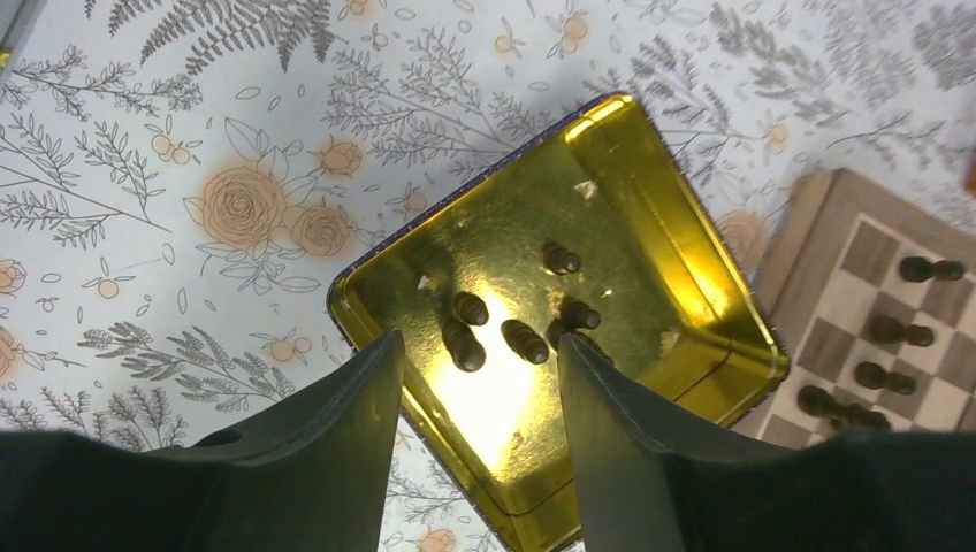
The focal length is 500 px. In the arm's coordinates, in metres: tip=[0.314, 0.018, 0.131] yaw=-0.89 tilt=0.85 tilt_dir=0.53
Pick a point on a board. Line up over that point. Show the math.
Board: pixel (828, 282)
Where the gripper would land: (449, 307)
Error right in the image: about 0.214 m
Error up in the image: about 0.013 m
Image right, in the arm's axes = (cos(yaw), sin(yaw)) = (cos(-0.89), sin(-0.89)) = (0.629, -0.777)
Image up, in the arm's axes = (-sin(yaw), cos(yaw)) = (0.777, 0.629)
Move = error right * image right + error up * image up = 0.214 * (0.629, -0.777) + 0.013 * (0.777, 0.629) = (0.145, -0.158) m
Target = tip + move = (0.314, 0.018) + (0.145, -0.158) = (0.459, -0.140) m
Distance to move = sqrt(0.145^2 + (-0.158)^2) = 0.214 m
Lined up already (within 0.02 m)? 0.214 >= 0.02, so no
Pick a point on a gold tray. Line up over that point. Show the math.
Gold tray: pixel (587, 192)
Where the gripper would land: (449, 307)
Error right in the image: about 0.076 m
Error up in the image: about 0.063 m
Image right, in the arm's axes = (cos(yaw), sin(yaw)) = (cos(-0.89), sin(-0.89)) = (0.629, -0.777)
Image up, in the arm's axes = (-sin(yaw), cos(yaw)) = (0.777, 0.629)
Move = error right * image right + error up * image up = 0.076 * (0.629, -0.777) + 0.063 * (0.777, 0.629) = (0.097, -0.019) m
Target = tip + move = (0.314, 0.018) + (0.097, -0.019) = (0.411, -0.001) m
Distance to move = sqrt(0.097^2 + (-0.019)^2) = 0.099 m
Lined up already (within 0.02 m)? 0.099 >= 0.02, so no
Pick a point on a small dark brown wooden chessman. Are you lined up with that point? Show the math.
Small dark brown wooden chessman: pixel (889, 332)
Where the gripper would land: (449, 307)
Error right in the image: about 0.245 m
Error up in the image: about -0.015 m
Image right, in the arm's axes = (cos(yaw), sin(yaw)) = (cos(-0.89), sin(-0.89)) = (0.629, -0.777)
Image up, in the arm's axes = (-sin(yaw), cos(yaw)) = (0.777, 0.629)
Move = error right * image right + error up * image up = 0.245 * (0.629, -0.777) + (-0.015) * (0.777, 0.629) = (0.142, -0.200) m
Target = tip + move = (0.314, 0.018) + (0.142, -0.200) = (0.456, -0.182) m
Distance to move = sqrt(0.142^2 + (-0.200)^2) = 0.245 m
Lined up (within 0.02 m)? 0.245 >= 0.02, so no
